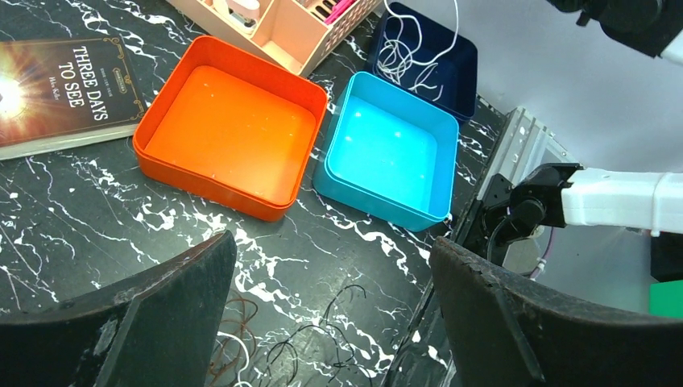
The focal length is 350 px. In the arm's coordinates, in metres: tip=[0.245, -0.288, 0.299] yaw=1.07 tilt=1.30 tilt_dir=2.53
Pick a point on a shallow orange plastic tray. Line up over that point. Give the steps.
Shallow orange plastic tray: pixel (226, 132)
Where the gripper would land: (241, 304)
Offset right in the picture ~ -0.041 m
Offset up in the picture ~ 0.215 m
Picture right, in the arm's axes = (cos(yaw), sin(yaw)) = (cos(1.07), sin(1.07)) = (0.480, 0.877)
Picture up, in the arm's axes = (-sin(yaw), cos(yaw)) = (-0.877, 0.480)
Move = offset right * picture right + offset up * picture up = -0.041 * (0.480, 0.877) + 0.215 * (-0.877, 0.480) = (-0.208, 0.067) m
New position = tip + move = (0.245, -0.288) + (-0.208, 0.067) = (0.037, -0.221) m
Distance to move = sqrt((-0.208)**2 + 0.067**2) = 0.219 m
Lined up before the move (within 0.02 m)? 0.219 >= 0.02, so no
